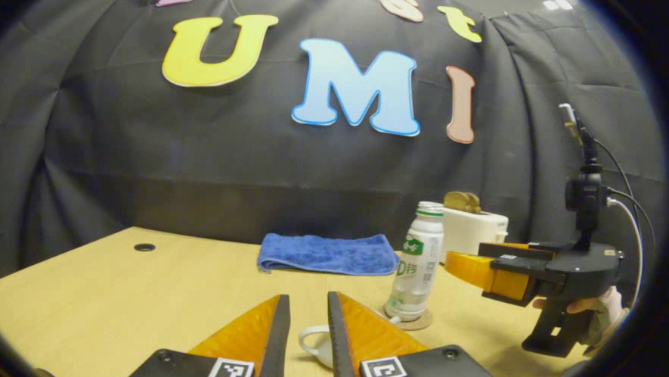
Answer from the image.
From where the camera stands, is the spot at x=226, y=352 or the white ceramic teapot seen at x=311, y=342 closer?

The spot at x=226, y=352

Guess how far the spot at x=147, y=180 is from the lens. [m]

~0.52 meters

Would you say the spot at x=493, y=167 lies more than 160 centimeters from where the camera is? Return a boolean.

False

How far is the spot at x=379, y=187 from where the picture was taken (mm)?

~679 millimeters

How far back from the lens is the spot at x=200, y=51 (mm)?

~519 millimeters

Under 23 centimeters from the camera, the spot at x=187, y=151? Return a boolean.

False

